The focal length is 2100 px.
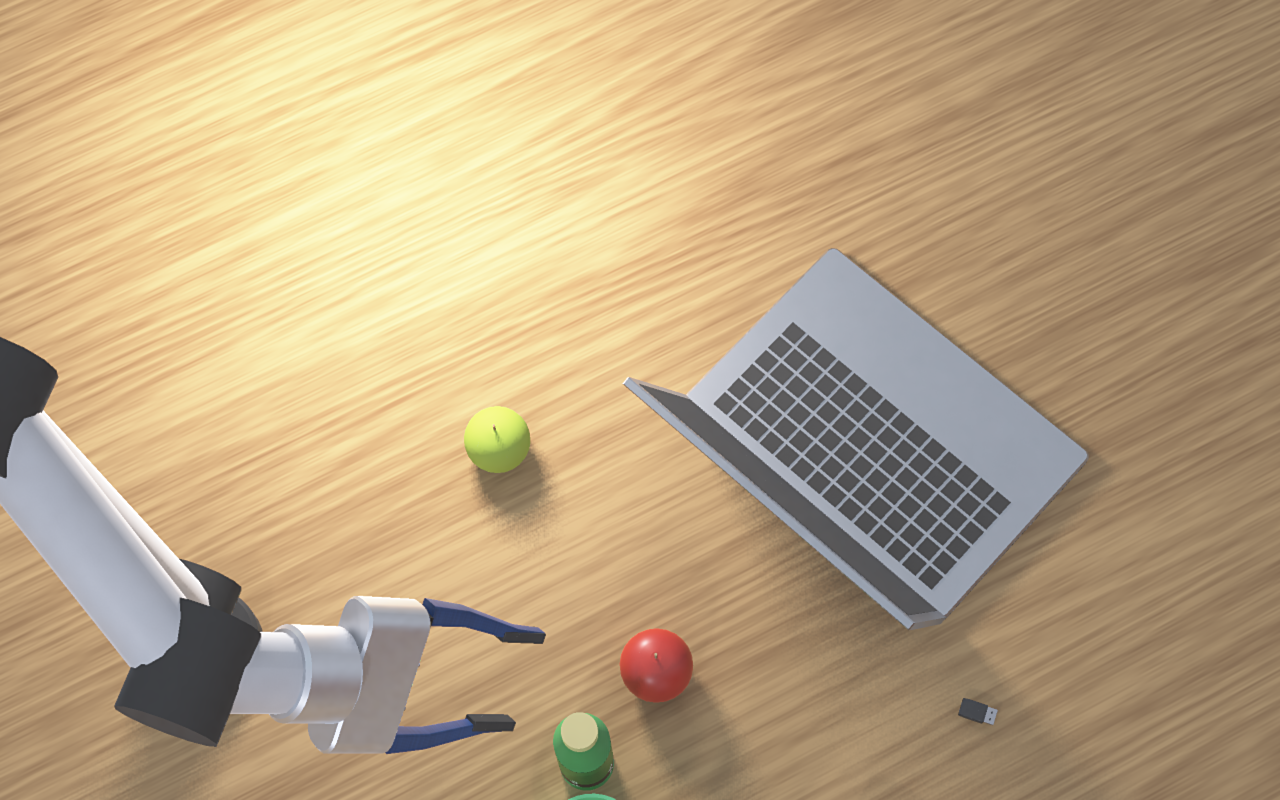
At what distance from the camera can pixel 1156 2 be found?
209.6 centimetres

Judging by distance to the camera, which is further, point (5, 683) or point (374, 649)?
point (5, 683)

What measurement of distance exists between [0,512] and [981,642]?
0.90m

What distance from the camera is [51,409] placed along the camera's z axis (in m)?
1.97

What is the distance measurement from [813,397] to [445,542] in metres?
0.36

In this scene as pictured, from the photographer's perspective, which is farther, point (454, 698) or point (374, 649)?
point (454, 698)

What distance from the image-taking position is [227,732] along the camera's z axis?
185.4 cm

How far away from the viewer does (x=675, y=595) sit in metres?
1.89

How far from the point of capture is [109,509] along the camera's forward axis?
1.34 metres

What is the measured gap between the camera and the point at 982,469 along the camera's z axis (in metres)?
1.91

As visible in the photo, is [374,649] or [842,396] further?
[842,396]

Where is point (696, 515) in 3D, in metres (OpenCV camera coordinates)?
(0.052, 0.105, 1.916)

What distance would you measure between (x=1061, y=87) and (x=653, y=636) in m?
0.70

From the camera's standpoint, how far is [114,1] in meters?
2.12

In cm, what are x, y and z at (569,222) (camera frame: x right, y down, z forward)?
(-6.8, -17.1, 202.4)

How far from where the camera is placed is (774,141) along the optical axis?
80.72 inches

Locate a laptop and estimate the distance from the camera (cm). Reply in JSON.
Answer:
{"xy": [875, 440], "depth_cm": 192.6}

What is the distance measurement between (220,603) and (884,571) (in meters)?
0.57
